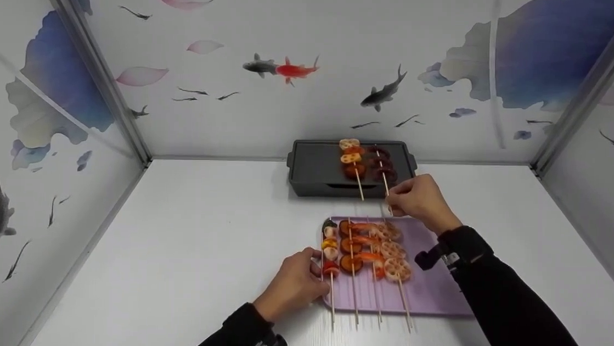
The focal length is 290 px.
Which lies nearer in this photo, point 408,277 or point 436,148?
point 408,277

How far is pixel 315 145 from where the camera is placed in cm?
82.6

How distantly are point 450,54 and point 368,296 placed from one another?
1.895ft

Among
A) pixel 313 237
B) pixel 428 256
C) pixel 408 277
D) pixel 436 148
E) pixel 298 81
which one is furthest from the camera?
pixel 436 148

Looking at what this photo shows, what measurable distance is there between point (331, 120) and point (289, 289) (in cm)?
50.3

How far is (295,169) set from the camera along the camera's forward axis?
0.748 meters

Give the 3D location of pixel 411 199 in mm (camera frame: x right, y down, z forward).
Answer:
(197, 49, 554)

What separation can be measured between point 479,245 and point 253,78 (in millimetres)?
628

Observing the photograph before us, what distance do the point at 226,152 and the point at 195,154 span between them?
9.9 cm

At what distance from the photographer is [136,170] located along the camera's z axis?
0.920 meters

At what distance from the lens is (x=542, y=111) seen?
0.772 meters

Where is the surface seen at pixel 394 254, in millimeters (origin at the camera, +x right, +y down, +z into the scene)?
(184, 170, 614)

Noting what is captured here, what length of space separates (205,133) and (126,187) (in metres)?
0.285

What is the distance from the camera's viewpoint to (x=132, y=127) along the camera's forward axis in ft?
2.820

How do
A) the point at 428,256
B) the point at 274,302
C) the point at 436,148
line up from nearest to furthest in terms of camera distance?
the point at 274,302, the point at 428,256, the point at 436,148

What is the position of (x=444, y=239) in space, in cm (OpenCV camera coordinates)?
(23.1, 11.2, 49.3)

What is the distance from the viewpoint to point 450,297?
1.848ft

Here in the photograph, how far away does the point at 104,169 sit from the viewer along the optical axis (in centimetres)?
78.2

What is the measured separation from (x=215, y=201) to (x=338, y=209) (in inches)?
12.56

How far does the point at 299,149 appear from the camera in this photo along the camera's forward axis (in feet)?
2.651

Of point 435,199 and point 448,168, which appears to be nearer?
point 435,199

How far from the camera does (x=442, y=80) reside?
2.435 ft

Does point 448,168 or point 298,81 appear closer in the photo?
point 298,81
